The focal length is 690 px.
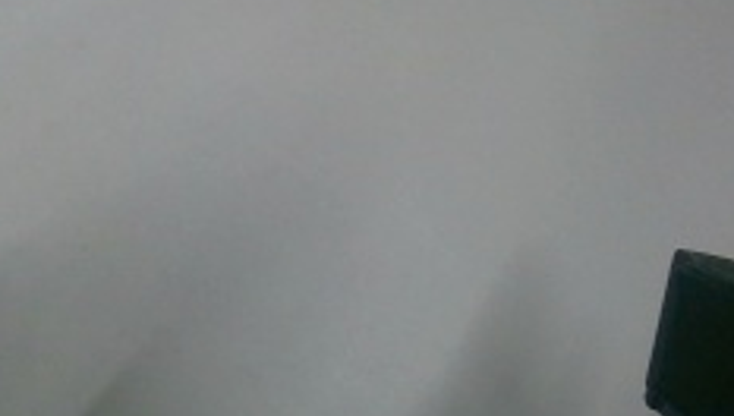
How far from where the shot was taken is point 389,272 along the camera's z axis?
5.47 inches

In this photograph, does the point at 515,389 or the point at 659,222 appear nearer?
the point at 515,389

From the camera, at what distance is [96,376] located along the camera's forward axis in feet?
0.38

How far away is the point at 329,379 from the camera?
124 mm

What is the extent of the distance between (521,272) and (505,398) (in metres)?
0.03

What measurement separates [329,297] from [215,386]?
2.8 cm

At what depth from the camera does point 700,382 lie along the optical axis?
8.9cm

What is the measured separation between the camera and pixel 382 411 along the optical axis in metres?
0.12

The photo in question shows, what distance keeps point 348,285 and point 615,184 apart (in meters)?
0.07

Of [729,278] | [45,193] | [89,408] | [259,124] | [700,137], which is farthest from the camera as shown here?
[700,137]

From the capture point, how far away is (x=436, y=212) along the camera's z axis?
0.15 metres

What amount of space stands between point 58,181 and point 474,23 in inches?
4.40

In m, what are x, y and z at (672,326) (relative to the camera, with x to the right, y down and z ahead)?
(0.038, 0.015, 0.093)

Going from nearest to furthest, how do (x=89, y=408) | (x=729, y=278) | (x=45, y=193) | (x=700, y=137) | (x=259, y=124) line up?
1. (x=729, y=278)
2. (x=89, y=408)
3. (x=45, y=193)
4. (x=259, y=124)
5. (x=700, y=137)

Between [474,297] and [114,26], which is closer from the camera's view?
[474,297]

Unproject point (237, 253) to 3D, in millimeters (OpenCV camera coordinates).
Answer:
(-26, 9, 135)

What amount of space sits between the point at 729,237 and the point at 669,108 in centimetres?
3.6

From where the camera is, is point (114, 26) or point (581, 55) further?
point (581, 55)

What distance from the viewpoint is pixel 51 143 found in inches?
5.52

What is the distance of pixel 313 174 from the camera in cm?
14.9

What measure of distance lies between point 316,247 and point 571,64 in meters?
0.09

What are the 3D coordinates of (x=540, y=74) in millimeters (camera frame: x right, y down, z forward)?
(41, -33, 178)

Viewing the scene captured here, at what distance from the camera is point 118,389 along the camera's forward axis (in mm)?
115
